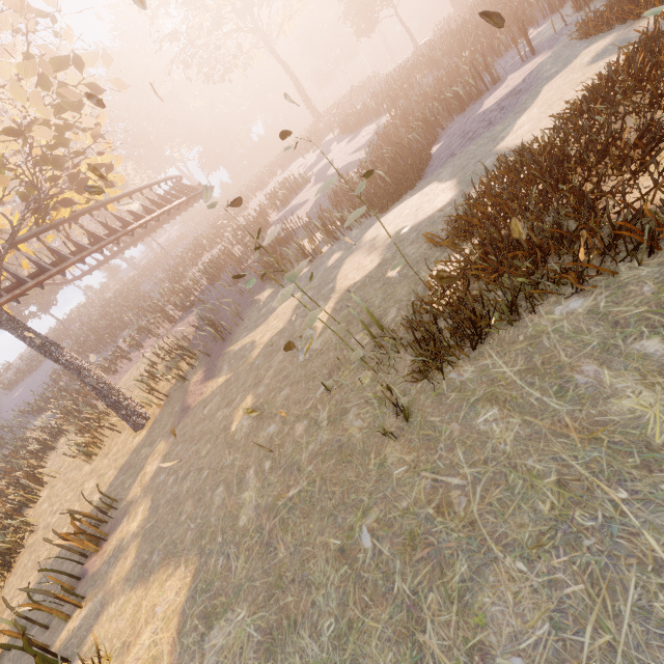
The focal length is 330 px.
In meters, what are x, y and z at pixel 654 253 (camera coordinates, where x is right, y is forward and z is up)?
(2.98, 3.07, 0.72)

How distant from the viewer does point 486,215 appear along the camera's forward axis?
18.1 feet

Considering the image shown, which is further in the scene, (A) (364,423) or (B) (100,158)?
(B) (100,158)

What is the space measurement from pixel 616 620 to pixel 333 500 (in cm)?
262

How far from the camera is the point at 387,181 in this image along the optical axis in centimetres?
1282

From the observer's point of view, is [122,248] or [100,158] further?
[122,248]

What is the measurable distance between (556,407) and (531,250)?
221 cm

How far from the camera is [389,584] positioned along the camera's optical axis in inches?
114

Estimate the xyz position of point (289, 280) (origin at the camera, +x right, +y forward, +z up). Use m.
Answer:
(-0.58, 4.61, 0.71)

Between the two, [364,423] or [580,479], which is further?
[364,423]

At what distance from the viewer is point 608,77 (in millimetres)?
5980

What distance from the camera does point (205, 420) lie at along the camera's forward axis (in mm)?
9516

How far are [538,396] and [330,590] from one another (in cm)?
271

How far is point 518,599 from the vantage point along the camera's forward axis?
2.25 m

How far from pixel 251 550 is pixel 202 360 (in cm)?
1088

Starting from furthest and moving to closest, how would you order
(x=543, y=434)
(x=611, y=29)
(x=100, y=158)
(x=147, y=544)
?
(x=100, y=158) > (x=611, y=29) > (x=147, y=544) > (x=543, y=434)

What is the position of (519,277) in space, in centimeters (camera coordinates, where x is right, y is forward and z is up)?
(237, 420, 69)

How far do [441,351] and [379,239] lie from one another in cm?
613

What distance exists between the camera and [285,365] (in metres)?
7.85

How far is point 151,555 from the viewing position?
6.21 metres

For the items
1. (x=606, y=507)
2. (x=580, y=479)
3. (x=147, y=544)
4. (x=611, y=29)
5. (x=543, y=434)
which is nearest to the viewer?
(x=606, y=507)

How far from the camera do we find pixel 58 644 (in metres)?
6.35

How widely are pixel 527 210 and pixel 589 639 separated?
500 cm
